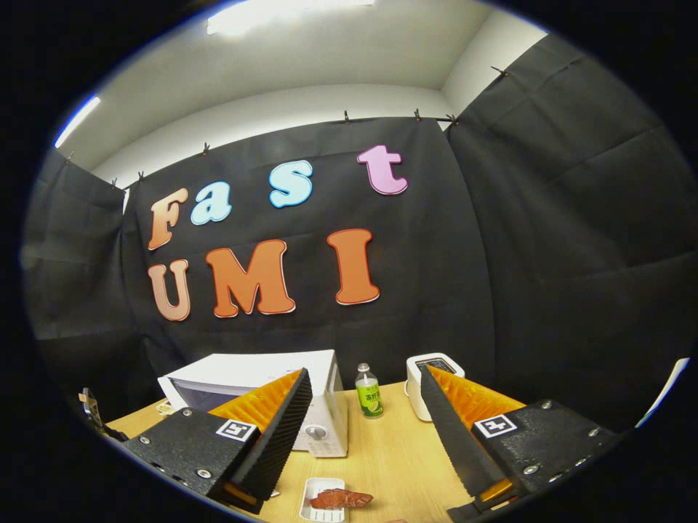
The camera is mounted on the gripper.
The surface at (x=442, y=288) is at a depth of 83.1 cm.
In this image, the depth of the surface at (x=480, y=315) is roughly 80.7 cm.
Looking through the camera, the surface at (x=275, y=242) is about 86.0 cm away.
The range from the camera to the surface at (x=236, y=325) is 81.9 cm.
